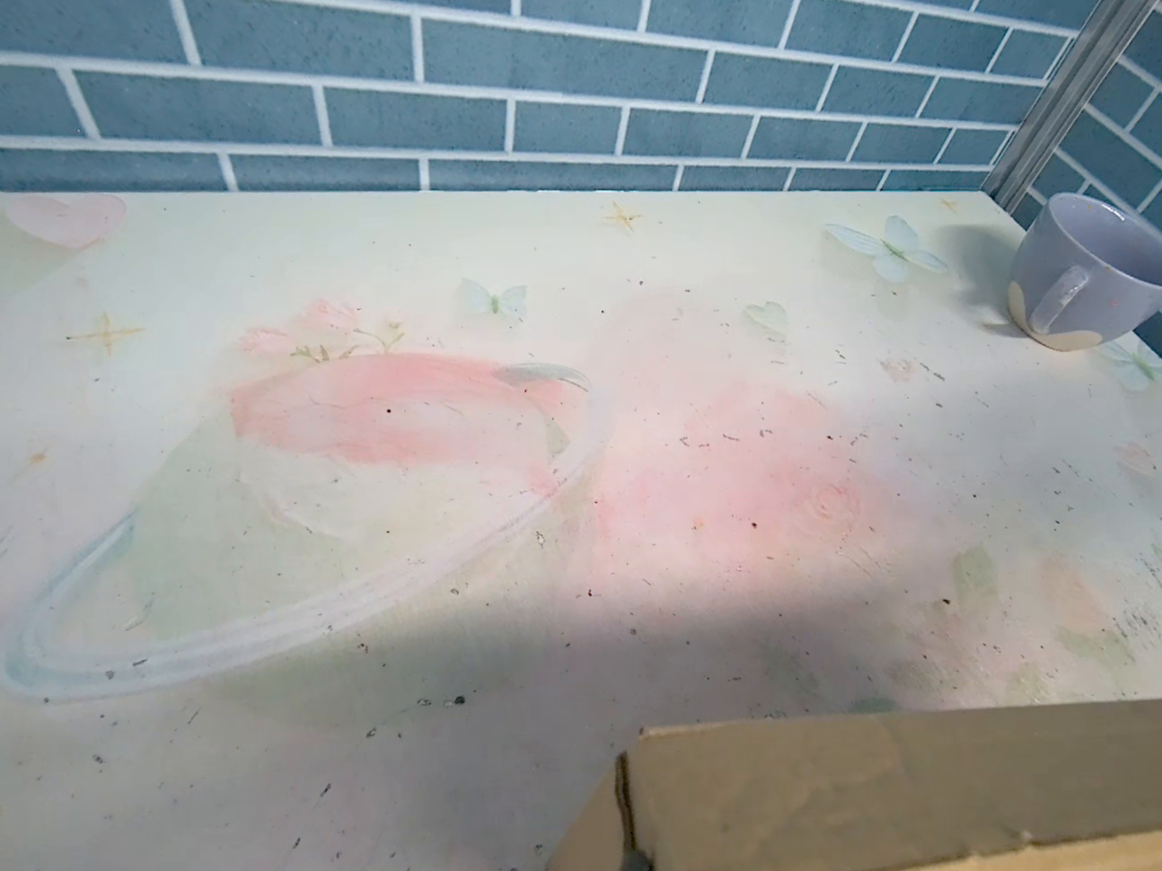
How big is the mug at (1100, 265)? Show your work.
Actual span: about 12.7 cm
Edges: (1046, 345), (1134, 217)
Span in the image = sqrt((1134 - 1046)^2 + (345 - 217)^2) = 155 px
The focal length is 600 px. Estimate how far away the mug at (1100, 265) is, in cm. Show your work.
Depth = focal length * actual span / span in the image = 600 * 12.7 / 155 = 49.2 cm
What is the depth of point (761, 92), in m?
0.515
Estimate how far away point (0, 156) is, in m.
0.355
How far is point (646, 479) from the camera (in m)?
0.336
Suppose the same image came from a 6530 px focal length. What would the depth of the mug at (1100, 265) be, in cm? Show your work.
Depth = focal length * actual span / span in the image = 6530 * 12.7 / 155 = 535.0 cm
